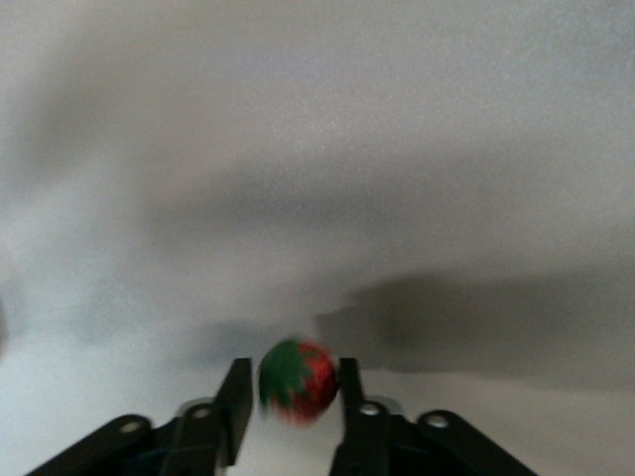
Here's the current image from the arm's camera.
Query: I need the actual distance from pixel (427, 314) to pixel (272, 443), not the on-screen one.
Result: 13.1 cm
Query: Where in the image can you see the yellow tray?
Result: can't see any yellow tray
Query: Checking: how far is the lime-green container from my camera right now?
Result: not found
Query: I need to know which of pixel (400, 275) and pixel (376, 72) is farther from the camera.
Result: pixel (400, 275)
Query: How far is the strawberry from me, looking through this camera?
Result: 13.8 cm
